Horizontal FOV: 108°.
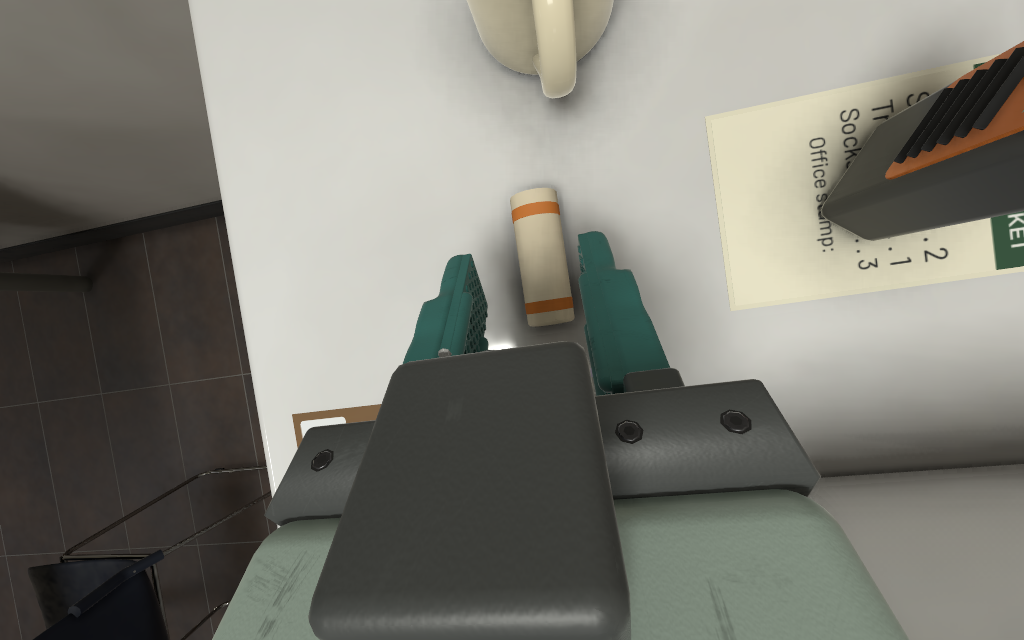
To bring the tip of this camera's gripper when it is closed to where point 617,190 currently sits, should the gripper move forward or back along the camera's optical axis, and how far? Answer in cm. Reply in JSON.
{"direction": "forward", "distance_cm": 5.0}

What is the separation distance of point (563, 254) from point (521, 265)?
2.3 cm

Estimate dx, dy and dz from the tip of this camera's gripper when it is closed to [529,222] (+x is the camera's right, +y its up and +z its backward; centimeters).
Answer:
(0.2, 3.0, -3.3)

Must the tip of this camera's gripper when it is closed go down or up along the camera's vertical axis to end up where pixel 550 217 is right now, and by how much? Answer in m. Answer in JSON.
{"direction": "up", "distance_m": 0.032}

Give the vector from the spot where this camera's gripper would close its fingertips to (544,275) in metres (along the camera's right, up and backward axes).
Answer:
(0.009, 0.003, -0.034)

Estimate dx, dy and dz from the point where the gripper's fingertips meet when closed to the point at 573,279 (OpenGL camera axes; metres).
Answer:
(0.028, 0.003, -0.056)

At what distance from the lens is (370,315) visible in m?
0.233

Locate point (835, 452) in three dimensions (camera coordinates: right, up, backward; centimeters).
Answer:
(17.2, -7.0, -19.7)

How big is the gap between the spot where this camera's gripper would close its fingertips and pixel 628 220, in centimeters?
8.4

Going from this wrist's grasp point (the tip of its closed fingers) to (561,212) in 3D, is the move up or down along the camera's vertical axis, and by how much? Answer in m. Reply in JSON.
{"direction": "up", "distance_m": 0.041}

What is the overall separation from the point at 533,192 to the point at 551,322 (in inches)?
2.64

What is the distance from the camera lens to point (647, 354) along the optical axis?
0.091 metres

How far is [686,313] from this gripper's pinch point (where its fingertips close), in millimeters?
103

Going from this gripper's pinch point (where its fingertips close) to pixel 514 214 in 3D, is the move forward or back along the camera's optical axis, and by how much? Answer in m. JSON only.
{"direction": "forward", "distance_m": 0.040}

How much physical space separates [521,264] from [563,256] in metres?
0.023

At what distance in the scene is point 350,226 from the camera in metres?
0.232

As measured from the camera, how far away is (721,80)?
19.7 centimetres

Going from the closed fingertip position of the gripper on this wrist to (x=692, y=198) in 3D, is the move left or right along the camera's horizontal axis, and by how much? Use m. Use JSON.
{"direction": "right", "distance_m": 0.091}

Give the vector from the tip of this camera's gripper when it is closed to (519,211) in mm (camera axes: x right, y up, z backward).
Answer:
(-3, 36, -36)

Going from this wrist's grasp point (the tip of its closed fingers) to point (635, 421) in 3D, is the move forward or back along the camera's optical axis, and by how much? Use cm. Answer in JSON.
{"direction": "back", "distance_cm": 8.9}
